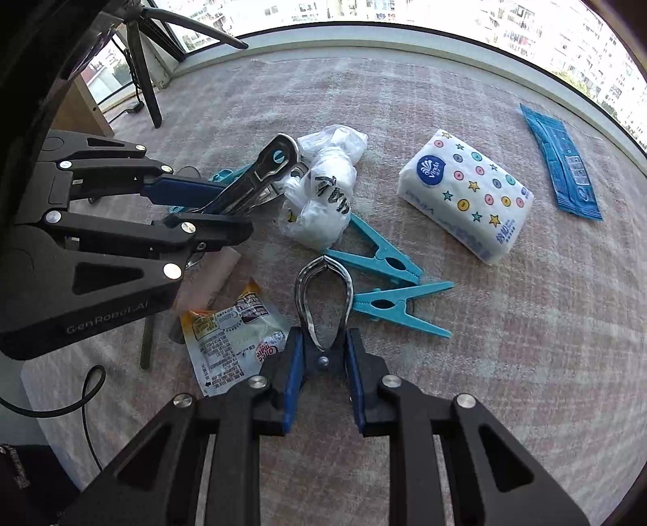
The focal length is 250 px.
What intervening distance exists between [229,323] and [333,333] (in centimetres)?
5.7

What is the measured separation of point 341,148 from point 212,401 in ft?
0.481

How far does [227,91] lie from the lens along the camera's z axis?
0.220m

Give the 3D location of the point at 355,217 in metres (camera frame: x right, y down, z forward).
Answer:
(0.018, -0.030, 0.137)

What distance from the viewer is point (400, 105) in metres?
0.171

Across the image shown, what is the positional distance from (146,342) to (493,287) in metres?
0.244

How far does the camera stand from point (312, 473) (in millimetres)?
112

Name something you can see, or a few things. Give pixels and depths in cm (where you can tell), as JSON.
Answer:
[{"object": "blue sachet", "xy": [560, 162]}, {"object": "smaller steel clip", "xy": [324, 291], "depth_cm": 14.0}, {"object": "dotted tissue pack", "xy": [465, 194], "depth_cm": 11.3}, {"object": "tripod leg", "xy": [146, 85]}, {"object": "cable", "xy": [85, 393]}, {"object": "snack wrapper", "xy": [231, 332], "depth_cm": 12.6}]

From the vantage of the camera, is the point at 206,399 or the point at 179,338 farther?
the point at 179,338

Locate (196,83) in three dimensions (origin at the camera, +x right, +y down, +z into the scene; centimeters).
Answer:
(-18.5, -26.8, 24.8)

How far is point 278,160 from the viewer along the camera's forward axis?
11.8cm

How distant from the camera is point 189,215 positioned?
0.104 metres

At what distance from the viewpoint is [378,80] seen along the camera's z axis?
0.184 m

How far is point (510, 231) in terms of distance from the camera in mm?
103

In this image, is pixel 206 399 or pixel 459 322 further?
pixel 459 322

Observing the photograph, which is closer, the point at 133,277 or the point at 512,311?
the point at 133,277

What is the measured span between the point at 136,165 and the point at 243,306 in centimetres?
10.2

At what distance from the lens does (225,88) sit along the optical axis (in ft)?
0.735
